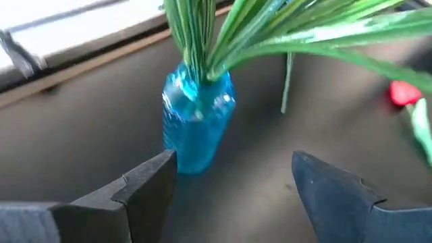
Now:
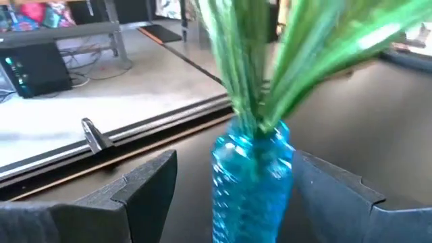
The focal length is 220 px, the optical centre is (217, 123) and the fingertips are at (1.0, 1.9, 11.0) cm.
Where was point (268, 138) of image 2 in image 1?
[213, 85]
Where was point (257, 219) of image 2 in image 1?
[200, 144]
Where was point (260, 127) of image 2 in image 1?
[206, 75]
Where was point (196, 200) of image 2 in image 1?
[147, 121]
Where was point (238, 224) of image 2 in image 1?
[185, 150]
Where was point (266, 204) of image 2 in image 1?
[207, 134]
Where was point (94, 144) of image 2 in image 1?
[23, 64]
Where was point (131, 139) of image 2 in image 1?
[67, 57]
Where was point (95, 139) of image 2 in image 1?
[22, 57]
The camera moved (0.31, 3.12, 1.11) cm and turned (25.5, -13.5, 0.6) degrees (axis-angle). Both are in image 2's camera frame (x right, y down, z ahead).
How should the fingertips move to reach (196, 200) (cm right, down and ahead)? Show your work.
Same point in image 1: (147, 121)
Lens distortion: small
Corrected for the turn = (147, 121) rotated by (-25.5, 13.5, -0.6) degrees = (198, 224)
Disparity in y = 224 - 200 = 24 px
Pixels from centre = 224 - 123 = 101 px
Depth = (focal length * move down - pixels from centre * move ahead) / disparity = (220 * 3.12 - 101 * 1.11) / 24 = (686.4 - 112.11) / 24 = 574.29 / 24 = 23.9 cm
Right of the camera = (x - centre x) * depth / focal length = (196 - 217) * 23.9 / 220 = -2.3 cm
Down from the camera = (y - centre y) * depth / focal length = (200 - 123) * 23.9 / 220 = 8.4 cm
From the fingertips = (right, down, depth) - fingertips = (-2.3, 8.4, 23.9) - (1.0, 1.9, 11.0) = (-3.3, 6.5, 12.9) cm
Between the fingers? no
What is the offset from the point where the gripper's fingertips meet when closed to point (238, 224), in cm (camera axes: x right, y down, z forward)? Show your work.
Same point in image 1: (185, 150)
Lens distortion: small
Corrected for the turn = (185, 150) rotated by (-25.5, 13.5, -0.6) degrees = (238, 263)
Disparity in y = 263 - 224 = 39 px
Pixels from centre = 263 - 123 = 140 px
Depth = (focal length * move down - pixels from centre * move ahead) / disparity = (220 * 3.12 - 140 * 1.11) / 39 = (686.4 - 155.4) / 39 = 531 / 39 = 13.6 cm
Right of the camera = (x - centre x) * depth / focal length = (238 - 217) * 13.6 / 220 = 1.3 cm
Down from the camera = (y - centre y) * depth / focal length = (224 - 123) * 13.6 / 220 = 6.2 cm
From the fingertips = (right, down, depth) - fingertips = (1.3, 6.2, 13.6) - (1.0, 1.9, 11.0) = (0.3, 4.3, 2.6) cm
Between the fingers? no
